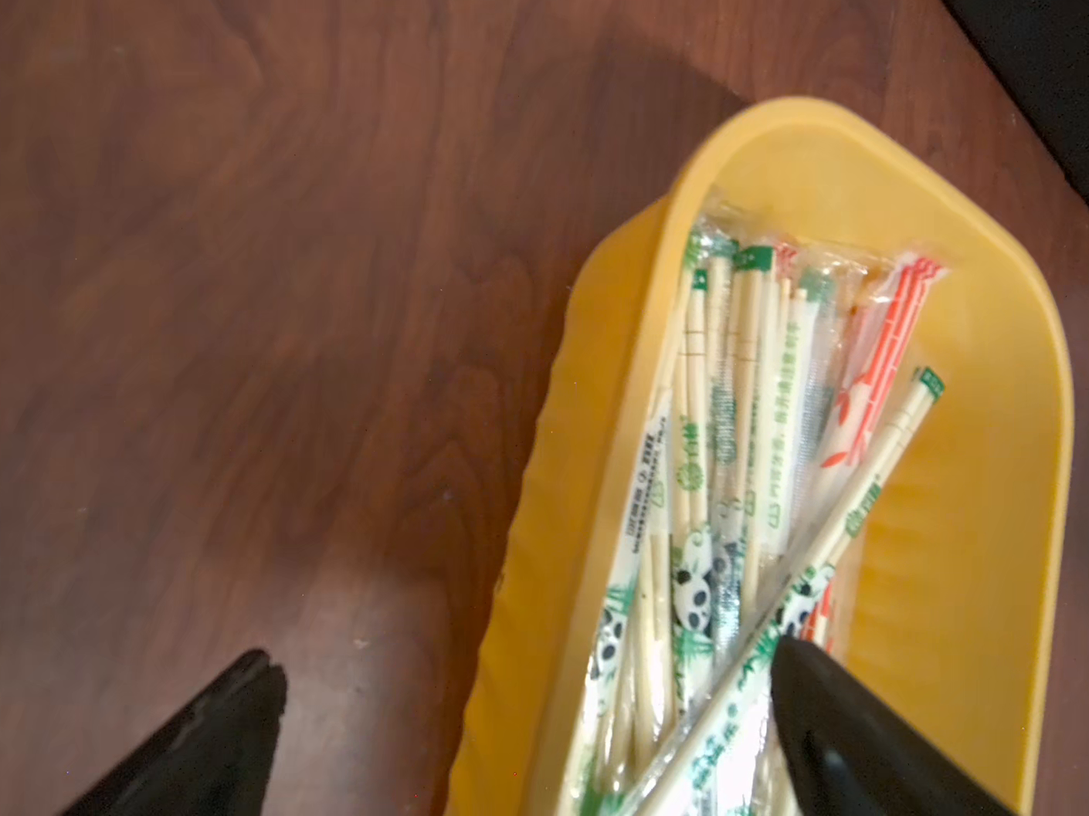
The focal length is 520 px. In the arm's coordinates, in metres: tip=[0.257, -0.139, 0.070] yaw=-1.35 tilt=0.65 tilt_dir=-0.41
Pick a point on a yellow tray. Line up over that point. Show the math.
Yellow tray: pixel (958, 579)
Going straight down, the gripper lands at: (456, 559)
Error right in the image ≈ 0.180 m
Error up in the image ≈ -0.021 m
Image right, in the arm's axes = (cos(yaw), sin(yaw)) = (cos(-1.35), sin(-1.35)) = (0.219, -0.976)
Image up, in the arm's axes = (-sin(yaw), cos(yaw)) = (0.976, 0.219)
Move = error right × image right + error up × image up = 0.180 × (0.219, -0.976) + (-0.021) × (0.976, 0.219) = (0.019, -0.180) m
New position = tip + move = (0.257, -0.139) + (0.019, -0.180) = (0.276, -0.319) m
Length of the move = √(0.019² + (-0.180)²) = 0.181 m
Lined up before moving (within 0.02 m)? 0.181 ≥ 0.02, so no
